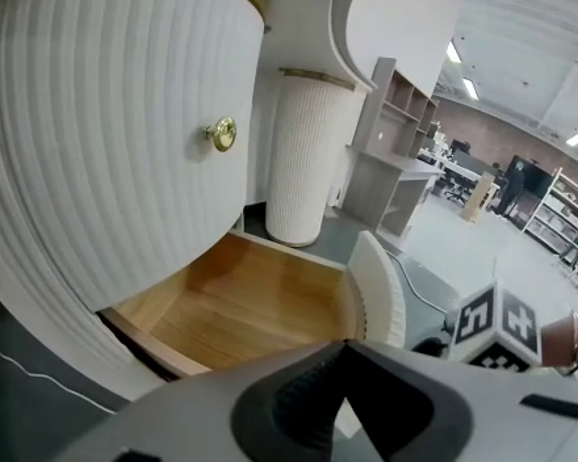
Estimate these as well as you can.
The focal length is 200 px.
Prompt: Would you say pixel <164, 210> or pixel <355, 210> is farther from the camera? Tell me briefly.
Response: Of pixel <164, 210> and pixel <355, 210>, the more remote from the camera is pixel <355, 210>.

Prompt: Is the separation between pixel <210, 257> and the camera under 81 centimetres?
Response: Yes

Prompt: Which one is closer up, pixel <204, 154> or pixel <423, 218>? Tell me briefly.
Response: From the camera's viewpoint, the closer of pixel <204, 154> and pixel <423, 218> is pixel <204, 154>.

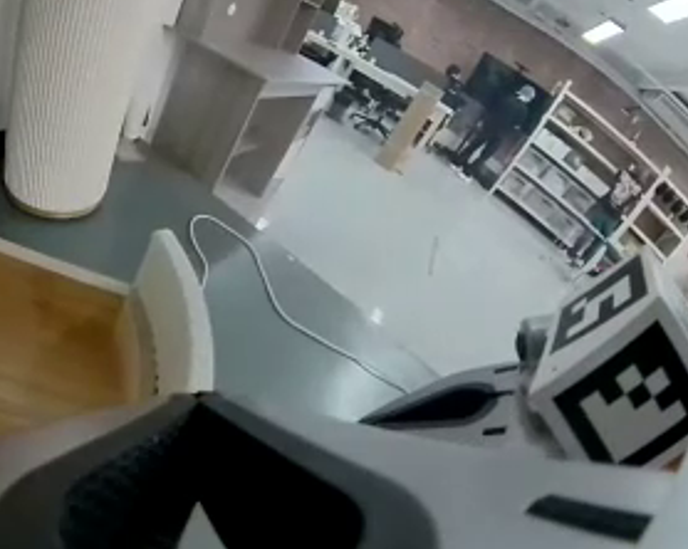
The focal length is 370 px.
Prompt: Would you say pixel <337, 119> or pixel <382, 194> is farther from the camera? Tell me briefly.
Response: Of pixel <337, 119> and pixel <382, 194>, the more remote from the camera is pixel <337, 119>.

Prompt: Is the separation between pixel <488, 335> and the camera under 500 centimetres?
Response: Yes

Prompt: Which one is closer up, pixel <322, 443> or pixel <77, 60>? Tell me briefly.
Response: From the camera's viewpoint, the closer of pixel <322, 443> and pixel <77, 60> is pixel <322, 443>.

